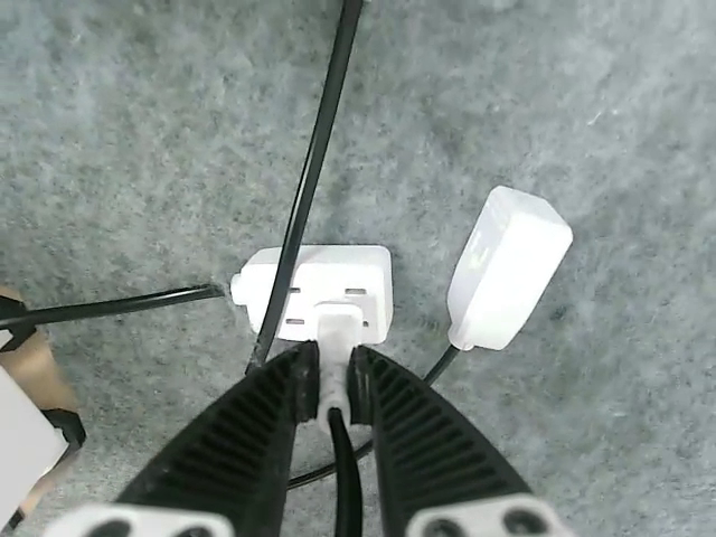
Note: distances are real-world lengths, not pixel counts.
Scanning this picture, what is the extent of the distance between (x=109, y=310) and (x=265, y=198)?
72 millimetres

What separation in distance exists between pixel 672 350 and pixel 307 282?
0.153 m

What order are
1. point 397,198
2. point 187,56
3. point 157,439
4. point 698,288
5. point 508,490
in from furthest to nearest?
point 157,439
point 698,288
point 397,198
point 187,56
point 508,490

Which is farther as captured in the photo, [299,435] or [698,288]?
[299,435]

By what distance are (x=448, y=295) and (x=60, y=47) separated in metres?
0.147

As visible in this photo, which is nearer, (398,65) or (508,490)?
(508,490)

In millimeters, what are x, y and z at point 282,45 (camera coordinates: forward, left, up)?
(151, 26, 67)

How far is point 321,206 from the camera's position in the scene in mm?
173

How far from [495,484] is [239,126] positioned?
0.421 feet

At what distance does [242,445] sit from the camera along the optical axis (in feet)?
0.295

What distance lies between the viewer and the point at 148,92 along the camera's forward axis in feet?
0.510

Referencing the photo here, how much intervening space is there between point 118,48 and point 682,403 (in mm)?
253

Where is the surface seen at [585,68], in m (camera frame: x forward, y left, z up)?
(0.157, -0.067, 0.062)

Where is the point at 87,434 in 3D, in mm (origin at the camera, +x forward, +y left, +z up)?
(215, 119, -70)

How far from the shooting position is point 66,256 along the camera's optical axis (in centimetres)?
17.8

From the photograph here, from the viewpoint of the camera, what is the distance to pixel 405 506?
7.9 centimetres

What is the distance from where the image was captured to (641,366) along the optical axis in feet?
0.684

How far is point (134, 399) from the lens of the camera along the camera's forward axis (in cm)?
20.7

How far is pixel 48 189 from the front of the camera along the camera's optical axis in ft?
0.551

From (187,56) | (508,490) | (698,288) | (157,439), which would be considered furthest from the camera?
(157,439)

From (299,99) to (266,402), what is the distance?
98mm

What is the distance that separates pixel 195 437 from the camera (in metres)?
0.089

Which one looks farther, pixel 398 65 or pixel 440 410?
pixel 398 65
